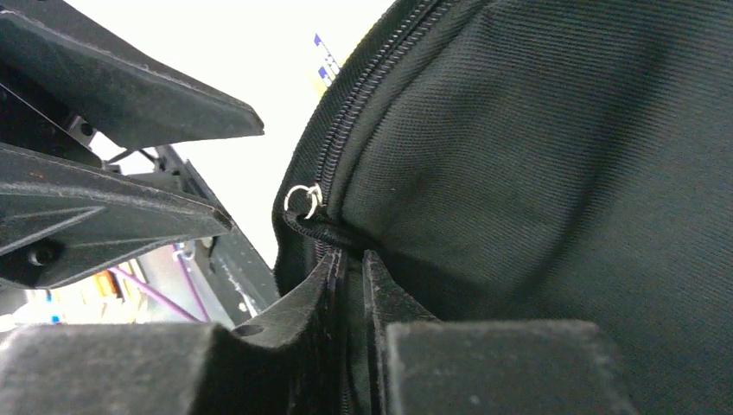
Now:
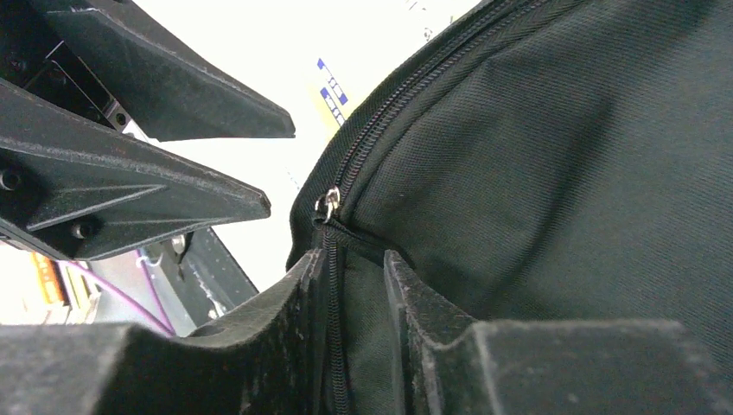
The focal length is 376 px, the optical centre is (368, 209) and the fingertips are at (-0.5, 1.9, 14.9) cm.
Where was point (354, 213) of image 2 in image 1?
[342, 212]
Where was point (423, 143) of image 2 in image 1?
[409, 127]
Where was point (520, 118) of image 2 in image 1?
[532, 84]
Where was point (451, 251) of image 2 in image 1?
[460, 250]
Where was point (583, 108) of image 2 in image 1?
[621, 61]
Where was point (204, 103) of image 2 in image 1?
[157, 105]
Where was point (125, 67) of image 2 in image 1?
[64, 74]
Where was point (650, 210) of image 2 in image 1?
[719, 192]
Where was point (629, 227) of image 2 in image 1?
[690, 216]
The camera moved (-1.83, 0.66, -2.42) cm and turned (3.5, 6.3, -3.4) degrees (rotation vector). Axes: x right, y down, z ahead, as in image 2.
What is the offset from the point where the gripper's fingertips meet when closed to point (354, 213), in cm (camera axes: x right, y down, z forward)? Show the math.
In image 1: (342, 212)
Lens distortion: small
Corrected for the turn = (342, 212) rotated by (-3.5, -6.3, 3.4) degrees = (299, 232)
Shift in x = 299 - 354 = -55 px
Pixels from centre = 299 - 368 = -69 px
Depth = (focal length · move right - pixels from centre · move ahead) / shift = (376 · (-1.83) - (-69) · (-2.42)) / (-55) = (-688.08 - 166.98) / (-55) = -855.06 / (-55) = 15.5 cm
Right of the camera = (x - centre x) · depth / focal length = (354 - 368) · 15.5 / 376 = -0.6 cm
Down from the camera = (y - centre y) · depth / focal length = (213 - 209) · 15.5 / 376 = 0.2 cm
Offset = (right, down, depth) - fingertips = (-0.6, 0.2, 15.5) - (-0.5, 1.9, 14.9) = (-0.1, -1.7, 0.6) cm
Is that point where the fingertips would close? no
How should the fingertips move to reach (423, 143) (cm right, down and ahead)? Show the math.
In image 1: (409, 127)
Lens distortion: small
Corrected for the turn = (409, 127) rotated by (-3.5, -6.3, 3.4) degrees = (371, 153)
Shift in x = 371 - 423 = -52 px
Pixels from centre = 371 - 368 = 3 px
Depth = (focal length · move right - pixels from centre · move ahead) / shift = (376 · (-1.83) - 3 · (-2.42)) / (-52) = (-688.08 - (-7.26)) / (-52) = -680.82 / (-52) = 13.1 cm
Right of the camera = (x - centre x) · depth / focal length = (423 - 368) · 13.1 / 376 = 1.9 cm
Down from the camera = (y - centre y) · depth / focal length = (143 - 209) · 13.1 / 376 = -2.3 cm
Offset = (right, down, depth) - fingertips = (1.9, -2.3, 13.1) - (-0.5, 1.9, 14.9) = (2.4, -4.2, -1.8) cm
Is that point where the fingertips would close? no
